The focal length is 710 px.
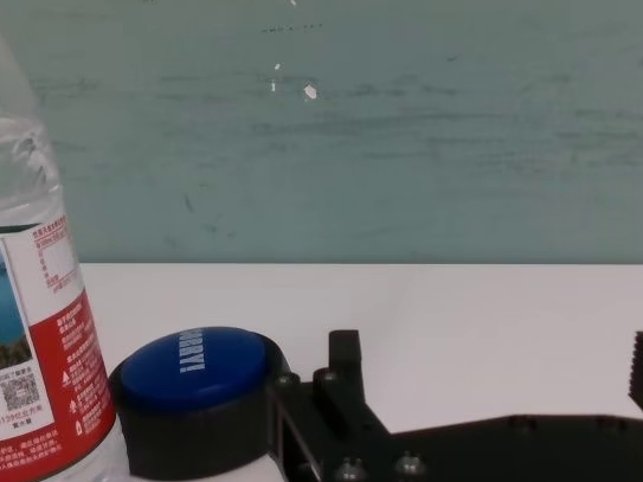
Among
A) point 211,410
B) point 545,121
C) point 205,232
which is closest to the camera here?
point 211,410

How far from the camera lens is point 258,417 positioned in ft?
0.985

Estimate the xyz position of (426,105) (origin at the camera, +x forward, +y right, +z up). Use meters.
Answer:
(0.468, 0.069, 0.088)

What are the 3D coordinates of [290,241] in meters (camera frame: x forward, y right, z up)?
(0.529, -0.023, 0.000)

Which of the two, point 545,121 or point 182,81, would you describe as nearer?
point 545,121

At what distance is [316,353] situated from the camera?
0.391 metres

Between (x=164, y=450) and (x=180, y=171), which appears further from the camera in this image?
(x=180, y=171)

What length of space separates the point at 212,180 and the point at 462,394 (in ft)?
0.882

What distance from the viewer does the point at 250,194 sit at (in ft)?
1.722

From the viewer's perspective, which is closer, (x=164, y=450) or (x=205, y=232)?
(x=164, y=450)

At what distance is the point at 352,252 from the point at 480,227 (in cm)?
9.3

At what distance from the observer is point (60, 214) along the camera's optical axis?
243 millimetres

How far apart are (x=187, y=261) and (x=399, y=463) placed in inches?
18.43

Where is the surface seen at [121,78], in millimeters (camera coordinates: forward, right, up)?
(522, -145, 117)

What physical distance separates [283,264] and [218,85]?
0.446ft

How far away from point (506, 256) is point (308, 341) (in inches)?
6.40

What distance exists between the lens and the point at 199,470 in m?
0.293

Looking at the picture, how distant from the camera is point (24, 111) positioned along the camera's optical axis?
0.769ft

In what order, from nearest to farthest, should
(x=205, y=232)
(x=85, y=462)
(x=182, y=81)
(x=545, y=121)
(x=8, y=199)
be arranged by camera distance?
(x=8, y=199) → (x=85, y=462) → (x=545, y=121) → (x=182, y=81) → (x=205, y=232)

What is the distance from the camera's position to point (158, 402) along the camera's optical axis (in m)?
0.293

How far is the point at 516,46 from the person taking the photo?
0.441 m

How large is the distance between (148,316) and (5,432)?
233 millimetres

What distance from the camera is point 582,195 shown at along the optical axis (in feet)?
1.510
